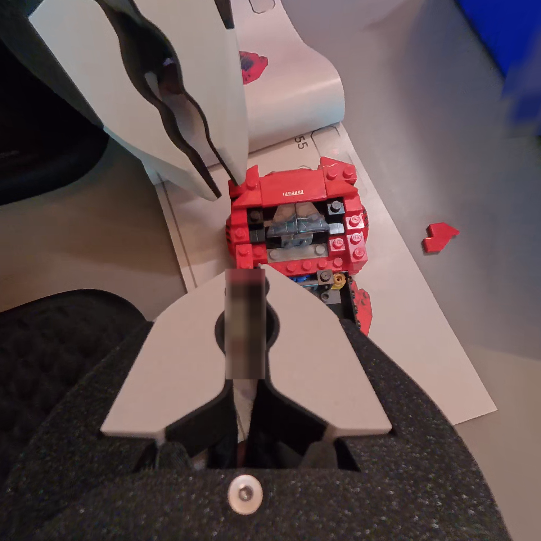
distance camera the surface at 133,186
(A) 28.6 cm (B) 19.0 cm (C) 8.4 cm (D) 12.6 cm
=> (B)
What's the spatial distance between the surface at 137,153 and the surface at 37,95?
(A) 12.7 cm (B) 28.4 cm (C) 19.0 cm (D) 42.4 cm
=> (A)
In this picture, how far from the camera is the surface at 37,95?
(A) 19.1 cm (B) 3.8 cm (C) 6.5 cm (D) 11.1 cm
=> (A)
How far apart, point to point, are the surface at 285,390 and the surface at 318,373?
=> 1.1 cm
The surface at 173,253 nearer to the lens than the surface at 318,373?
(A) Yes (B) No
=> (B)
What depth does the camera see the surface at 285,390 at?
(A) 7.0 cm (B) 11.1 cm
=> (A)
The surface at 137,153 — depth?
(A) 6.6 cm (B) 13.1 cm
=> (B)
